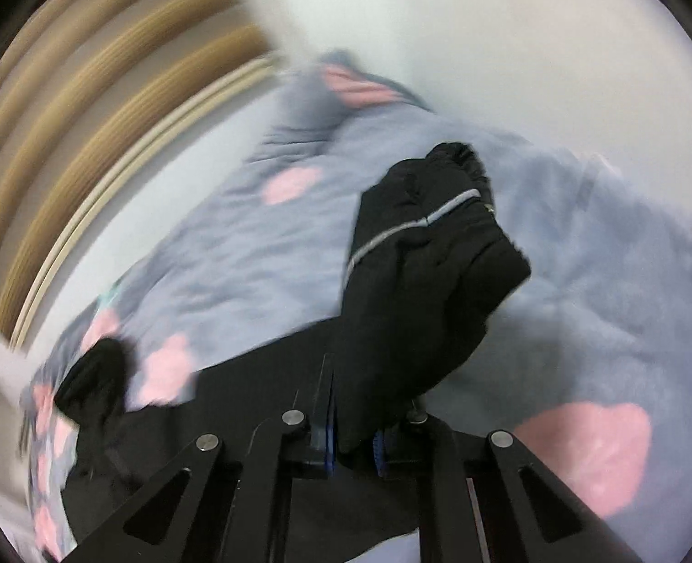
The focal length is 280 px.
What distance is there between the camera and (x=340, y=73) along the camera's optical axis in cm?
44.4

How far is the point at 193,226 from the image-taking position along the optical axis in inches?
23.52

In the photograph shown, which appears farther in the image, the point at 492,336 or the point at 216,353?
the point at 216,353

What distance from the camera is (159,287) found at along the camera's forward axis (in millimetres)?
539

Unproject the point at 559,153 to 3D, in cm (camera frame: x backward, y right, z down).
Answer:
(-23.5, 25.2, -15.5)

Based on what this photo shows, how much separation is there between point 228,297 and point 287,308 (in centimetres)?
12.4

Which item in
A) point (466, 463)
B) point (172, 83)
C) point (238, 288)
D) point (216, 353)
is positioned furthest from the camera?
point (172, 83)

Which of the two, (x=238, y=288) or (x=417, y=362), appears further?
(x=238, y=288)

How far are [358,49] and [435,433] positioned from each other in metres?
0.650

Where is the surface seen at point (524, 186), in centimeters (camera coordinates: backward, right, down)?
(-24.7, 19.1, -10.4)

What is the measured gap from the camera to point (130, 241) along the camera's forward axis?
0.634 metres

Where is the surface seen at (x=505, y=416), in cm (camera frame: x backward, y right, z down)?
(-16.0, 11.4, 9.6)

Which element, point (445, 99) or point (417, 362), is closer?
point (417, 362)

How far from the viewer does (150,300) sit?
52.6cm

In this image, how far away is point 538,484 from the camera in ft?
0.145

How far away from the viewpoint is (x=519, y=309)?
7.93 inches

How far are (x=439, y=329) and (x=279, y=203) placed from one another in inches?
18.80

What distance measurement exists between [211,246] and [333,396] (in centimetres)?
52.0

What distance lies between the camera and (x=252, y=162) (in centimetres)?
61.5

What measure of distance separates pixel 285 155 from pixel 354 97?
0.201m

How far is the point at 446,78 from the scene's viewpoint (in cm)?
44.9

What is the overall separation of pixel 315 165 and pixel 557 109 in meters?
0.467

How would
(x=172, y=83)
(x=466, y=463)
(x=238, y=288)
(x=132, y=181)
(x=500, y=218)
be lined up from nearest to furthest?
(x=466, y=463) < (x=500, y=218) < (x=238, y=288) < (x=172, y=83) < (x=132, y=181)
